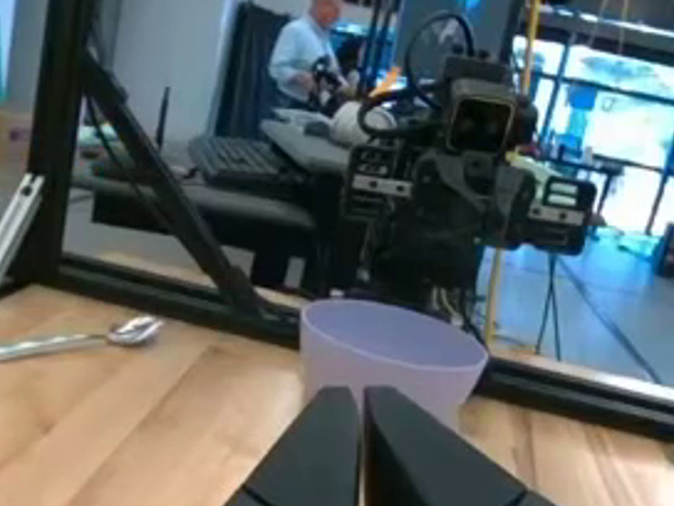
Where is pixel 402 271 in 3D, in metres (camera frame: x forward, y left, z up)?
(0.721, -0.057, -0.017)

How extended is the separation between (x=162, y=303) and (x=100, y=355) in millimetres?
137

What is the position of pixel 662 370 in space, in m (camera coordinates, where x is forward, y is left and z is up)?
(3.799, -1.509, -0.551)

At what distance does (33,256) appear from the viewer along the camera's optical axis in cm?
78.3

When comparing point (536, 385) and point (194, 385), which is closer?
point (194, 385)

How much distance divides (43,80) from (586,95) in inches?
197.61

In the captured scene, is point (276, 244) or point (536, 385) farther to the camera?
point (276, 244)

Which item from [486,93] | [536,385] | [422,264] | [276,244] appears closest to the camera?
[486,93]

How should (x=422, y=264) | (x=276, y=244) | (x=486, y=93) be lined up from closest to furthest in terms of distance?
(x=486, y=93) < (x=422, y=264) < (x=276, y=244)

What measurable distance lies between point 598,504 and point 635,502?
3.9 cm

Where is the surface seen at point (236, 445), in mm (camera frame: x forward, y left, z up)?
(554, 70, -134)

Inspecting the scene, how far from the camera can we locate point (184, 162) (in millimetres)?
1241

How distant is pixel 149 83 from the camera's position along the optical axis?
5.42 meters

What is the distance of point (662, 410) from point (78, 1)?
67.7 centimetres

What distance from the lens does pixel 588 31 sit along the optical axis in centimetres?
534.4

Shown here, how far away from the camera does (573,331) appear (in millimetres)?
3904

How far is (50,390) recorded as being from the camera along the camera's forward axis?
57.1 centimetres

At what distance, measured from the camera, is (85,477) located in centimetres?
47.1

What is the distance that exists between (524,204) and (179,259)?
0.50 meters

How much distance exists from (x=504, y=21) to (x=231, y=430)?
0.71m

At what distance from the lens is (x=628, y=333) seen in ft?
14.09

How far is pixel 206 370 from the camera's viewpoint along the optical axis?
67.4cm
